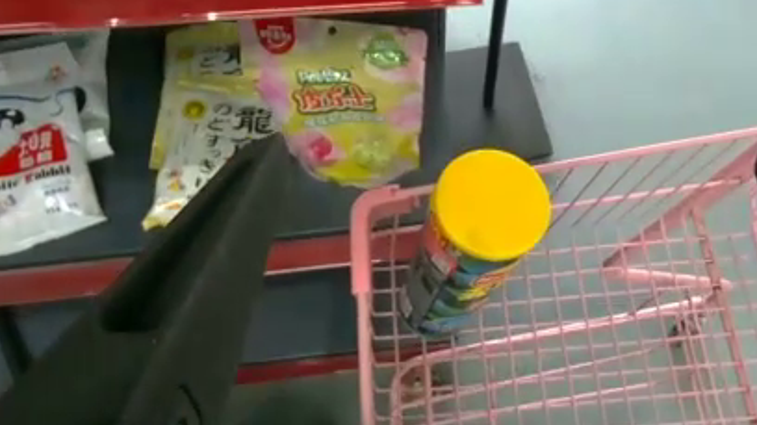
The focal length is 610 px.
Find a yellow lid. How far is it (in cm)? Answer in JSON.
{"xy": [488, 193], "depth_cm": 34.3}
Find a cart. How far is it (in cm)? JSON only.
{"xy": [629, 379], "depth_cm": 105.7}
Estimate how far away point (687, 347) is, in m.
1.08
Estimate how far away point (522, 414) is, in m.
1.02
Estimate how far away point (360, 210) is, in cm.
43.3
